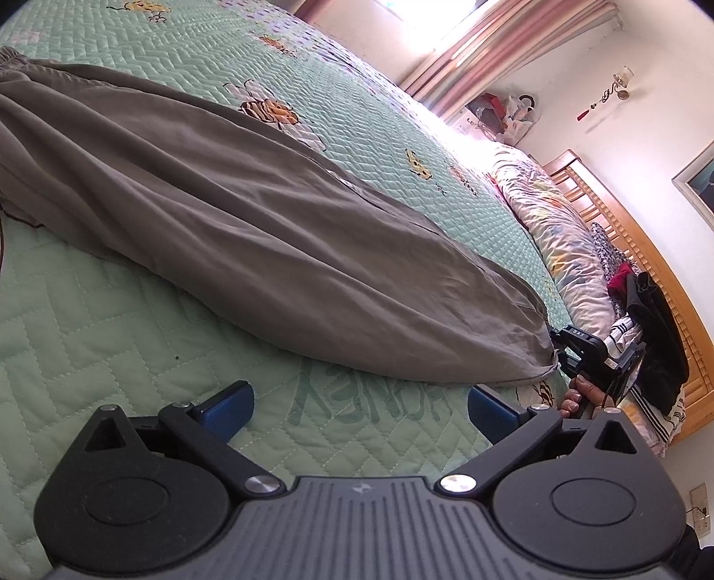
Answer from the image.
Q: Tell me the distance from the viewpoint to the green quilted bed @ [112, 321]. Answer in a sentence.
A: The distance between the camera and the green quilted bed @ [112, 321] comes out to 10.8cm.
Q: Tell me the distance from the viewpoint to the surface at [93, 249]. Answer in a sentence.
A: The distance between the camera and the surface at [93, 249] comes out to 11.2cm.
Q: Tell me the distance from the viewpoint to the surface at [572, 339]. Answer in a sentence.
A: The distance between the camera and the surface at [572, 339] comes out to 42.8cm.
